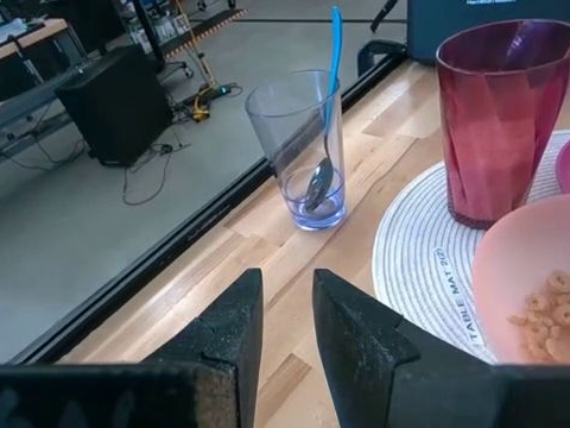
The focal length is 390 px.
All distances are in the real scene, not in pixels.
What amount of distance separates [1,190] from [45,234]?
0.95 metres

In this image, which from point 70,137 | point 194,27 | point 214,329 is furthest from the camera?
point 194,27

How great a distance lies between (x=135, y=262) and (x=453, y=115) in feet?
1.14

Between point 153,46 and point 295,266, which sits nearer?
point 295,266

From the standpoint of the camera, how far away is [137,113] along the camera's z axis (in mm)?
2470

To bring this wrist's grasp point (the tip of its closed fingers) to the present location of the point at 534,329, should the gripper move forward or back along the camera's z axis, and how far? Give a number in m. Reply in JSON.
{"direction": "forward", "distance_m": 0.167}

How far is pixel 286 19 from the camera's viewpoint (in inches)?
155.92

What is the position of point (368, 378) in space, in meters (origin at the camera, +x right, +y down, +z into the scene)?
(0.014, 0.028, 0.067)

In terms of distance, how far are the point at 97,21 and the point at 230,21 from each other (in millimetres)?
1535

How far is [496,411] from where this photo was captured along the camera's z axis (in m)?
0.04

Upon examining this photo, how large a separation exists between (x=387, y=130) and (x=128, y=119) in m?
2.25

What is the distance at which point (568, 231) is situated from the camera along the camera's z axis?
294 millimetres

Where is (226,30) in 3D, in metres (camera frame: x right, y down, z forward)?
(-0.651, -2.018, 4.189)

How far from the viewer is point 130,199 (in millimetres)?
2161

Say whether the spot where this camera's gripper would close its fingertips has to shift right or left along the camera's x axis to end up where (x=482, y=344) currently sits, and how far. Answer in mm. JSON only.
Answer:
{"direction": "right", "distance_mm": 144}

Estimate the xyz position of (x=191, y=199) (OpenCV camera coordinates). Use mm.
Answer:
(-498, -79, 2014)

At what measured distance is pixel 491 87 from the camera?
271 millimetres

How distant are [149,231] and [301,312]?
5.574 feet

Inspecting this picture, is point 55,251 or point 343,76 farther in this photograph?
point 343,76

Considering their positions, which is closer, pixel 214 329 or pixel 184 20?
pixel 214 329

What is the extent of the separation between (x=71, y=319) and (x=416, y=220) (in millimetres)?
370

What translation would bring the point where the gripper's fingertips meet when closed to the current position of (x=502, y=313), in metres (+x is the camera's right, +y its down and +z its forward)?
(0.152, 0.050, 0.171)

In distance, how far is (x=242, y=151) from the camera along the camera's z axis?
2245 millimetres

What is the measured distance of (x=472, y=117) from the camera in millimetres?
295

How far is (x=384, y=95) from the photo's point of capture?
60.0cm

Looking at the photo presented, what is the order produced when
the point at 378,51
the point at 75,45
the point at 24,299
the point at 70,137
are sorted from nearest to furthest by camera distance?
the point at 378,51
the point at 24,299
the point at 75,45
the point at 70,137

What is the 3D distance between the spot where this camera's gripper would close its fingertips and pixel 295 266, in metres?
0.28
